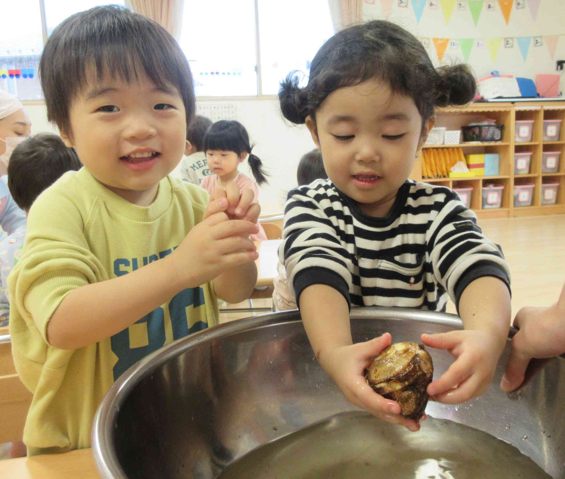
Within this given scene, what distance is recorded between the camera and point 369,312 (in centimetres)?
54

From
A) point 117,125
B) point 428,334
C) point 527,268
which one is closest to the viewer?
point 428,334

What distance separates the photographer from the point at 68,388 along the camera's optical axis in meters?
0.58

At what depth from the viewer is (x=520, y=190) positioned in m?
4.34

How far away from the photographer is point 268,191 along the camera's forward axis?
13.7 feet

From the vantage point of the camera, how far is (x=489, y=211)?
4.27 m

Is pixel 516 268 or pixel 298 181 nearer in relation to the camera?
pixel 298 181

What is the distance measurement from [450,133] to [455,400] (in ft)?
13.6

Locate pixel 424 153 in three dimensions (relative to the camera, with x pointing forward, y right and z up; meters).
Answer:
(4.15, 1.28, 0.77)

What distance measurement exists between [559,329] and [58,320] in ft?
1.62

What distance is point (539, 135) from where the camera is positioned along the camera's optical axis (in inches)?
166

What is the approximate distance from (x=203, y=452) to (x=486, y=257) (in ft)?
1.25

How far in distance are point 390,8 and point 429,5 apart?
402mm

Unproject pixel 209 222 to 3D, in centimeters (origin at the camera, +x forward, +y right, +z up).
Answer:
(50, -8, 2)

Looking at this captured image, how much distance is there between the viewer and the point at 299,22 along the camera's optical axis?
157 inches

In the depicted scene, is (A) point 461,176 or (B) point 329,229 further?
(A) point 461,176

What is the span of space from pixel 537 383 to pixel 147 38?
1.92 feet

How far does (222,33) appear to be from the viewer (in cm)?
391

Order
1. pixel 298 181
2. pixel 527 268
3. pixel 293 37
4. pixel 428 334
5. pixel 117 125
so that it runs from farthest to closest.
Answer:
pixel 293 37 → pixel 527 268 → pixel 298 181 → pixel 117 125 → pixel 428 334

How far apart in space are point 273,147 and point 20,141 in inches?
102

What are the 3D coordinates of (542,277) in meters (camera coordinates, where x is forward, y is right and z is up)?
(2.46, 1.38, -0.20)

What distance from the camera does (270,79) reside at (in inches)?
157
